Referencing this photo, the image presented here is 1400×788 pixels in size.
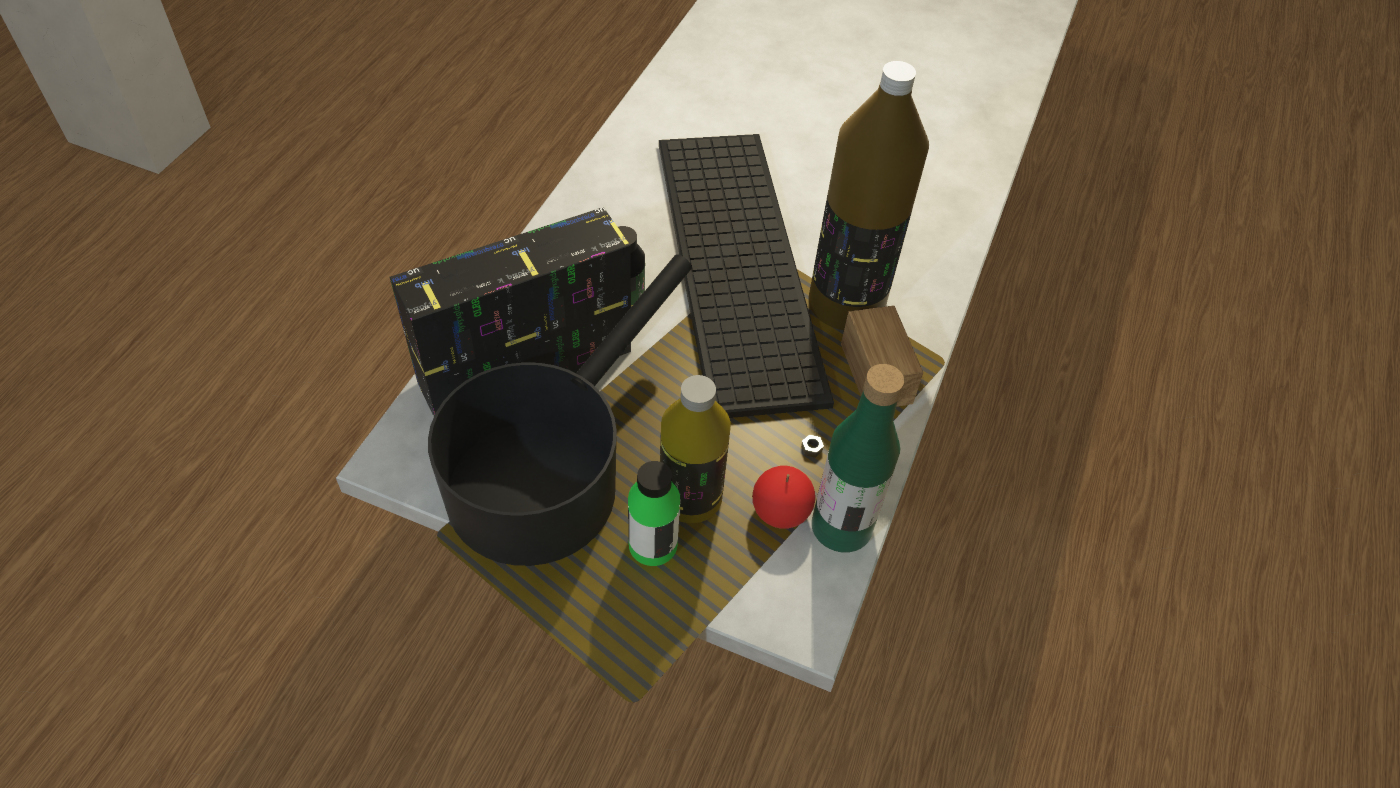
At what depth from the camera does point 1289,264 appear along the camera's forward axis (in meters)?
2.380

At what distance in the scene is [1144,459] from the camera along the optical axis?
2.038 m

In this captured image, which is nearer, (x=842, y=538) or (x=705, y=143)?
(x=842, y=538)

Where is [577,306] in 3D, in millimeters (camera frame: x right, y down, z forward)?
(-121, -87, 1065)

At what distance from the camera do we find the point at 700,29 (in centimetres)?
153.3

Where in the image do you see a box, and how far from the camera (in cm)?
[515, 302], 101.7 cm

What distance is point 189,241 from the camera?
2269 mm

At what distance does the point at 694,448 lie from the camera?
0.941 m

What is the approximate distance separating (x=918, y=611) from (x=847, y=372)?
0.798 m

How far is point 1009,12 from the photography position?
1.595 metres

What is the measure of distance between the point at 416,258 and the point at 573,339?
1.281 meters

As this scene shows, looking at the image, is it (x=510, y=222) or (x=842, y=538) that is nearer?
(x=842, y=538)

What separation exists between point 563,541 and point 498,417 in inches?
6.42

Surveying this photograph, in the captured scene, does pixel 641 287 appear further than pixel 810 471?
Yes

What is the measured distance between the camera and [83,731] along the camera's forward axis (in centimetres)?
163.7

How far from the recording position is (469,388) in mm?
1018

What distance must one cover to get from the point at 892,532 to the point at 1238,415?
0.771 metres

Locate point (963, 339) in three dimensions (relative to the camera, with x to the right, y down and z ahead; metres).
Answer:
(0.540, -0.112, 2.202)
